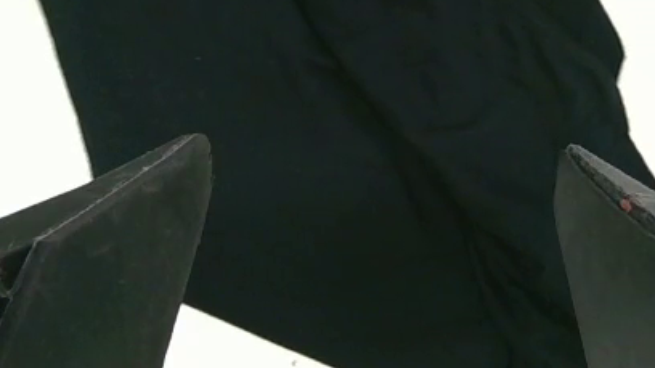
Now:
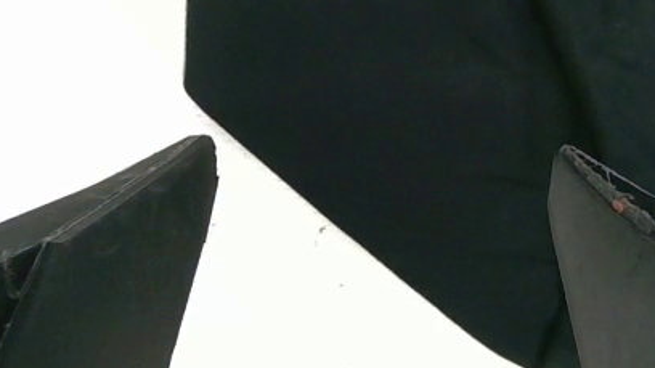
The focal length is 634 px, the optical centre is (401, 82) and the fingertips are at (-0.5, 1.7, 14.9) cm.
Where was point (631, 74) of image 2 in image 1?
[471, 133]
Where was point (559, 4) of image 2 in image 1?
[393, 101]
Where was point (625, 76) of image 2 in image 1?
[466, 136]
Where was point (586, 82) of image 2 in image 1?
[430, 155]
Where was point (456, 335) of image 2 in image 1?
out of view
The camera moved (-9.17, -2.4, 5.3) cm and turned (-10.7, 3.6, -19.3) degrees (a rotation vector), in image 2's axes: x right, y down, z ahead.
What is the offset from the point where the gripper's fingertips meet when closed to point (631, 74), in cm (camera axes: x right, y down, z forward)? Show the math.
Same point in image 1: (471, 133)
Lens distortion: small
Corrected for the turn = (471, 133) rotated by (10.7, -3.6, 19.3) degrees = (431, 30)
Disparity in x = 431 - 631 = -200 px
Pixels from centre = 431 - 401 = 30 px
Depth = (focal length × move right - pixels from centre × move ahead) / disparity = (634 × (-9.17) - 30 × 5.3) / (-200) = (-5813.78 - 159) / (-200) = -5972.78 / (-200) = 29.9 cm
Right of the camera = (x - centre x) × depth / focal length = (631 - 401) × 29.9 / 634 = 10.8 cm
Down from the camera = (y - centre y) × depth / focal length = (74 - 82) × 29.9 / 634 = -0.4 cm
Offset = (right, down, depth) - fingertips = (10.8, -0.4, 29.9) - (-0.5, 1.7, 14.9) = (11.3, -2.1, 15.0) cm
Would closing now pinch that exact spot? no
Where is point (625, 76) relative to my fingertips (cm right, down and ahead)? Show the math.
Same point in image 1: (466, 136)
Lens distortion: small
Corrected for the turn = (466, 136) rotated by (10.7, -3.6, 19.3) degrees = (425, 31)
Disparity in x = 425 - 625 = -200 px
Pixels from centre = 425 - 401 = 24 px
Depth = (focal length × move right - pixels from centre × move ahead) / disparity = (634 × (-9.17) - 24 × 5.3) / (-200) = (-5813.78 - 127.2) / (-200) = -5940.98 / (-200) = 29.7 cm
Right of the camera = (x - centre x) × depth / focal length = (625 - 401) × 29.7 / 634 = 10.5 cm
Down from the camera = (y - centre y) × depth / focal length = (76 - 82) × 29.7 / 634 = -0.3 cm
Offset = (right, down, depth) - fingertips = (10.5, -0.3, 29.7) - (-0.5, 1.7, 14.9) = (11.0, -2.0, 14.8) cm
Would closing now pinch that exact spot? no
